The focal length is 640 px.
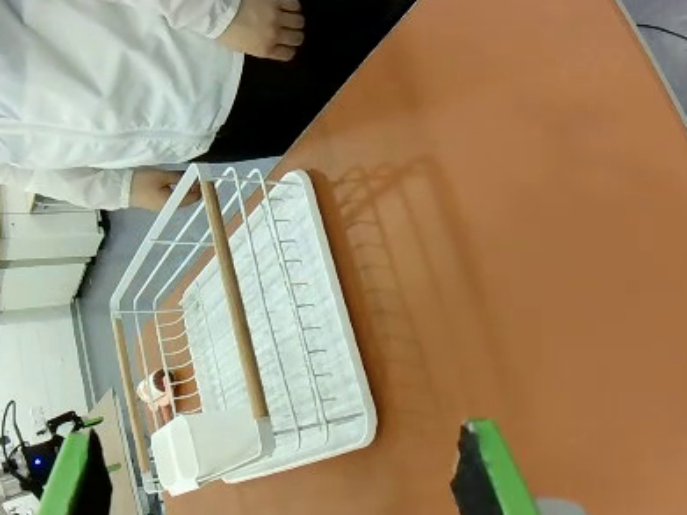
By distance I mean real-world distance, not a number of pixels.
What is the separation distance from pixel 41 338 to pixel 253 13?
380.9 cm

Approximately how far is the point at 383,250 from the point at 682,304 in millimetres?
325

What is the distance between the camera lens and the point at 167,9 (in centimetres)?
63.5

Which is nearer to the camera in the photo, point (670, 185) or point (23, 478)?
point (670, 185)

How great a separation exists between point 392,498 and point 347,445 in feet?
0.249

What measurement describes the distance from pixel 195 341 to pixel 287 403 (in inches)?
14.18

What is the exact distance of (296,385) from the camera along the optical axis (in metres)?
0.787

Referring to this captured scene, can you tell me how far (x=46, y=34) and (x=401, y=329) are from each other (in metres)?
0.532

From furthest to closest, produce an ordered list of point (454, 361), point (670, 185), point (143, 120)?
point (143, 120) > point (454, 361) > point (670, 185)

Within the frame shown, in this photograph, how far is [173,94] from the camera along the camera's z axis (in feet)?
2.552

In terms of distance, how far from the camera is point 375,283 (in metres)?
0.661

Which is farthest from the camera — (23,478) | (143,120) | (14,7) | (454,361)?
(23,478)

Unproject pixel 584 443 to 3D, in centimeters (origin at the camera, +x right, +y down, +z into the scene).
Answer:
(18.3, 13.7, 44.2)

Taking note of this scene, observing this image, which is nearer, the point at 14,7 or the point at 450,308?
the point at 450,308

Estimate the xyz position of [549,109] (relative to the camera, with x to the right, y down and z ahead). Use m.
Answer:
(0.161, -0.115, 0.470)

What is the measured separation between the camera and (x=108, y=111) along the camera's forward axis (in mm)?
746

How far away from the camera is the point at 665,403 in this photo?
387 mm

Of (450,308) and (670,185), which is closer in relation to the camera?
(670,185)

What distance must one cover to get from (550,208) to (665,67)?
0.902m

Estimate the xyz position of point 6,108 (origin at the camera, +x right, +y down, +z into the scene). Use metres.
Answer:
(-0.401, -0.186, 0.677)

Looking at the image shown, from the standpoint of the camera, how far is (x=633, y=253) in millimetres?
412

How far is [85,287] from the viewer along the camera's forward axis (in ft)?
13.712

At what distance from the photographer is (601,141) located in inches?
16.97
